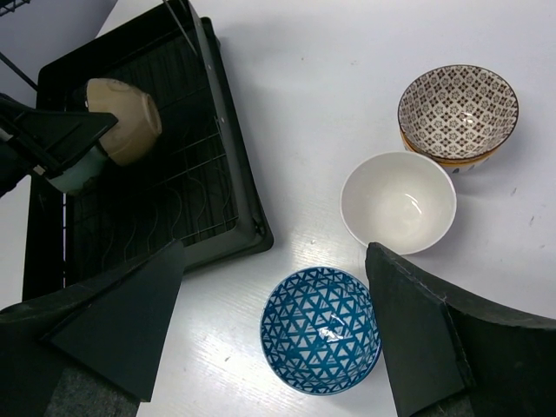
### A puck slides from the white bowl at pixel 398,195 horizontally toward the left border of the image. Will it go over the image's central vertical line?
Yes

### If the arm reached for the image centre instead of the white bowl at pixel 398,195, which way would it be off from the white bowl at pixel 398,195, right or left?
Left

